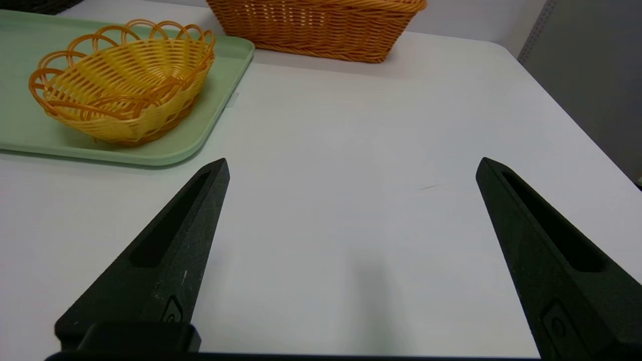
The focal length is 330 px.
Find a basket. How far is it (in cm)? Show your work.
Location: (339, 29)
Endpoints: (224, 31), (402, 31)
Apparent span = 402 - 224 = 178 px
True span ≈ 23.5 cm
Depth = focal length · true span / apparent span = 330 · 23.5 / 178 = 43.6 cm
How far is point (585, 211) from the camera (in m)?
0.270
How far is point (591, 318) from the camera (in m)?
0.063
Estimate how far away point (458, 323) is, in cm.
19.0
